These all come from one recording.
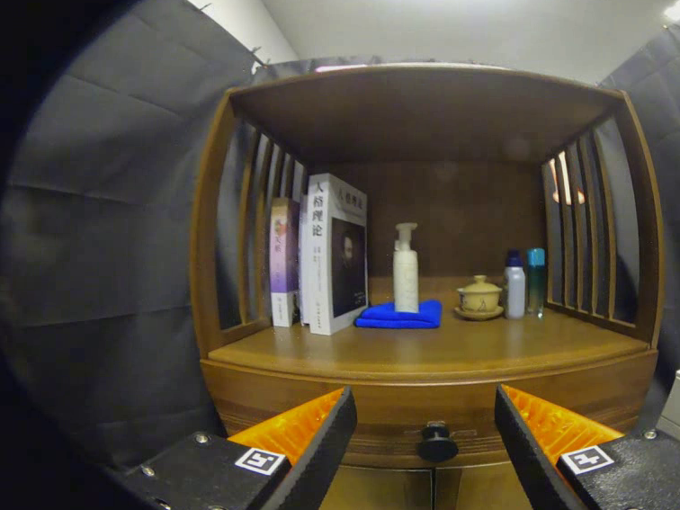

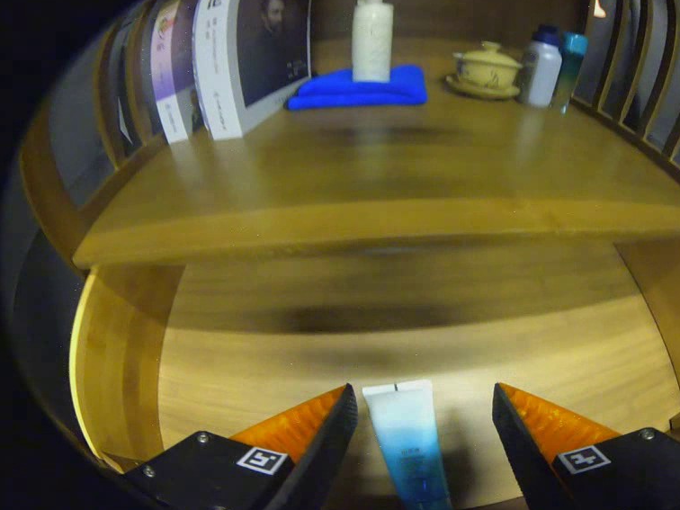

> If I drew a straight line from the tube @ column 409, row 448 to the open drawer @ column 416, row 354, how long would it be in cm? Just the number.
8.0
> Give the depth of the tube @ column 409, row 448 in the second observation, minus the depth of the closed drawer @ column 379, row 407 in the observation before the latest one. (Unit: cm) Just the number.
-11.3
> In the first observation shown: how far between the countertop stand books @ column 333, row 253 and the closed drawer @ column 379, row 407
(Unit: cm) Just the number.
29.6
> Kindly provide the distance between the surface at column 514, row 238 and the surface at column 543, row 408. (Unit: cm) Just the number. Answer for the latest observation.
9.5
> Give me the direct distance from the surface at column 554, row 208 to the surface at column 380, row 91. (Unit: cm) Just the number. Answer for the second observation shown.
21.3
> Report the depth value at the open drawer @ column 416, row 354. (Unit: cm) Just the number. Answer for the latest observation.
19.9
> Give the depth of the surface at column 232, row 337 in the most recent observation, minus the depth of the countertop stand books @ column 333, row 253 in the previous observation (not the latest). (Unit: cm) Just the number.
-25.8
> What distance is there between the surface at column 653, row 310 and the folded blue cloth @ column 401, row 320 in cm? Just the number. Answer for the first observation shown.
38.7
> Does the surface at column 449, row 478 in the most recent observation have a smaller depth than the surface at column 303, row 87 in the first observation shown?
Yes.
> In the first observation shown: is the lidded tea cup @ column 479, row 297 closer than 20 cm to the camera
No.
